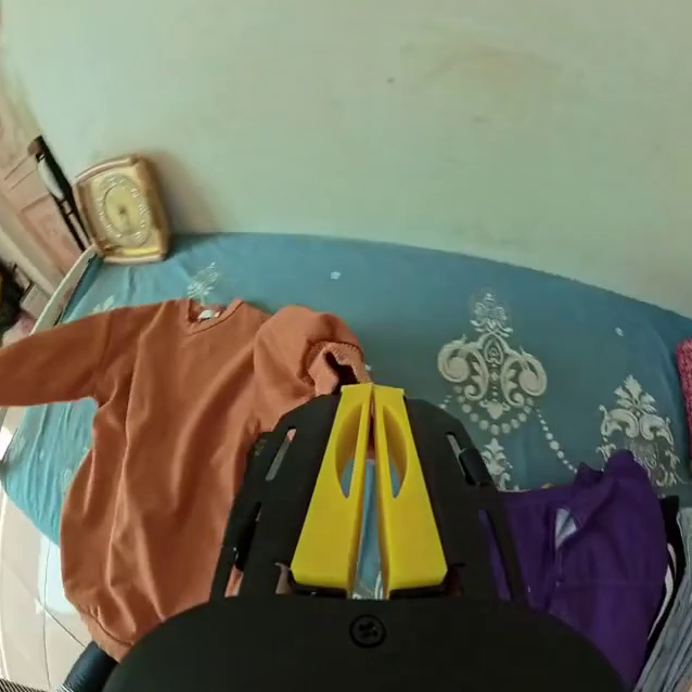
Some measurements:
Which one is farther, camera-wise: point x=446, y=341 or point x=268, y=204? Point x=268, y=204 lies farther out.
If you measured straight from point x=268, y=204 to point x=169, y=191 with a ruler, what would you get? It's about 33.6 cm.
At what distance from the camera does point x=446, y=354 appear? About 61.9 cm from the camera.
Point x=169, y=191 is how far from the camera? Roughly 81.2 cm from the viewpoint.
